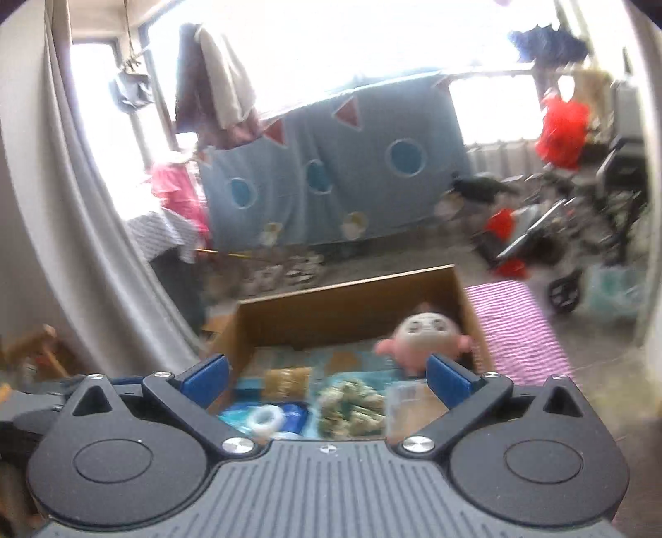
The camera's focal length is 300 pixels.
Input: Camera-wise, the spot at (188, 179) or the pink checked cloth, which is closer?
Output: the pink checked cloth
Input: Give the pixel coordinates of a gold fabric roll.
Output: (288, 381)
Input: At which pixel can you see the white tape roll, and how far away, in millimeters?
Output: (265, 420), 372 mm
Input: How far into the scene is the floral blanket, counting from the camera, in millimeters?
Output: There isn't a floral blanket in this view.
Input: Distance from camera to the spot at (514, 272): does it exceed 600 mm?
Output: yes
